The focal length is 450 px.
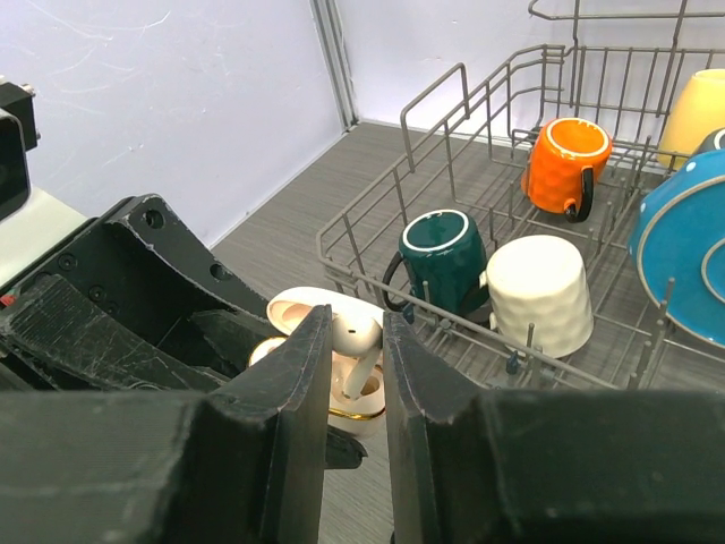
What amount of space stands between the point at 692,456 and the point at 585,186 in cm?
52.6

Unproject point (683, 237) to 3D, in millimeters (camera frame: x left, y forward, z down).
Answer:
(-251, 345, -27)

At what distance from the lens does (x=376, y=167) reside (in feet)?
2.523

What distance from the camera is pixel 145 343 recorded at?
148 mm

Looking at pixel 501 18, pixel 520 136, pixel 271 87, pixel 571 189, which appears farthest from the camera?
pixel 271 87

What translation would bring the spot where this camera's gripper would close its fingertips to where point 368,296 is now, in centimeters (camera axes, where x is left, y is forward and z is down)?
(-0.9, 41.5, 1.4)

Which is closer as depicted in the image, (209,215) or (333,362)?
(333,362)

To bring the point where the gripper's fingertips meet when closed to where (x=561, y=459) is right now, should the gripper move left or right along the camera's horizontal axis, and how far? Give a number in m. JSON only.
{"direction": "right", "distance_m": 0.017}

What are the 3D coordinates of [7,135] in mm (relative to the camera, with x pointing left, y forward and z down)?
(107, 132, -41)

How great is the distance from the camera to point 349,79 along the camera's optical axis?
89.5 centimetres

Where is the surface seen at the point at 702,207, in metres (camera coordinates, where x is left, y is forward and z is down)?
(-0.250, 0.324, -0.047)

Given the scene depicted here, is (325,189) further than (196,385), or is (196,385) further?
(325,189)

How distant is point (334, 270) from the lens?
1.317ft

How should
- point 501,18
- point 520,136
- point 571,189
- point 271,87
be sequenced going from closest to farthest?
point 571,189 < point 501,18 < point 520,136 < point 271,87

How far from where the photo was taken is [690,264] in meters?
0.352

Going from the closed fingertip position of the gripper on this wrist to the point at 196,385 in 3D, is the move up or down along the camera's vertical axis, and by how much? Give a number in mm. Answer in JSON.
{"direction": "down", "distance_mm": 21}

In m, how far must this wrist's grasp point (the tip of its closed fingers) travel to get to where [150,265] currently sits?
0.086

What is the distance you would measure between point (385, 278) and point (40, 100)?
471 mm

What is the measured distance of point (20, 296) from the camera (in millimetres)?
133

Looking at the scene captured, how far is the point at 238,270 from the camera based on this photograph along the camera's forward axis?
2.144 ft

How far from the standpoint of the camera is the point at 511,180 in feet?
2.170

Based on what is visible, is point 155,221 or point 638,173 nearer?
point 155,221

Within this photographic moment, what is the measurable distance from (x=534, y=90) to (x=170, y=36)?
538mm

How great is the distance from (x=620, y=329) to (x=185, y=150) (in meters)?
0.649

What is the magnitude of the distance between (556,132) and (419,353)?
19.87 inches

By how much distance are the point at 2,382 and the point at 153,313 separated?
52 mm

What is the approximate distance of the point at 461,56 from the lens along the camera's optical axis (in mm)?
715
